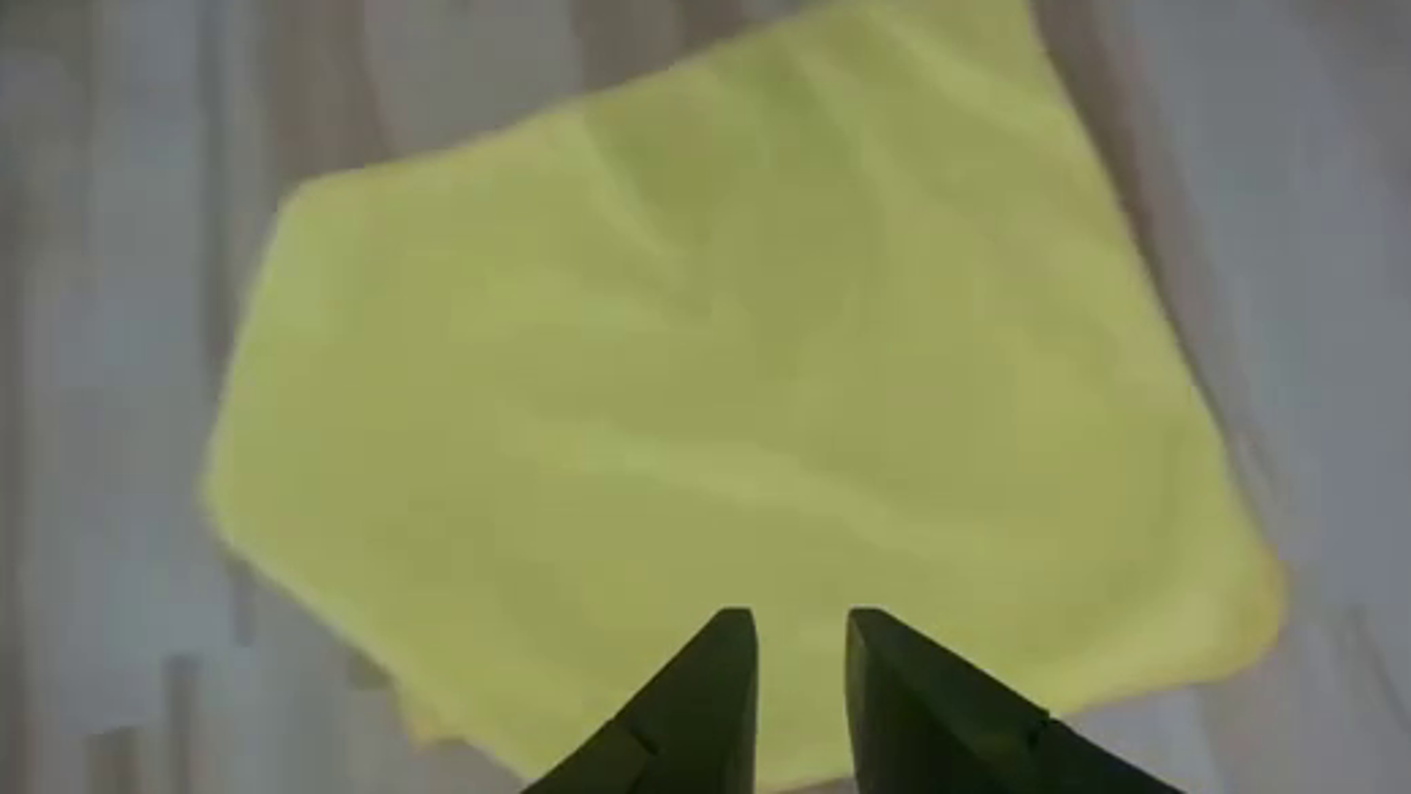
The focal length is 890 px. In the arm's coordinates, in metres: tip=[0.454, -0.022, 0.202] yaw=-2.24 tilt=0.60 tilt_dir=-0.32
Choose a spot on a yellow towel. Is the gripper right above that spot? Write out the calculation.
Yellow towel: at (702, 349)
Spot straight below the gripper: (885, 660)
Offset right in the picture ≈ -0.066 m
Offset up in the picture ≈ 0.119 m
Picture right, in the arm's axes = (cos(yaw), sin(yaw)) = (cos(-2.24), sin(-2.24)) = (-0.620, -0.784)
Picture up, in the arm's axes = (-sin(yaw), cos(yaw)) = (0.784, -0.620)
Move = offset right × picture right + offset up × picture up = -0.066 × (-0.620, -0.784) + 0.119 × (0.784, -0.620) = (0.134, -0.022) m
Goal = tip + move = (0.454, -0.022) + (0.134, -0.022) = (0.588, -0.044) m
Distance to move = √(0.134² + (-0.022)²) = 0.136 m
Lined up (within 0.02 m)? 0.136 ≥ 0.02, so no
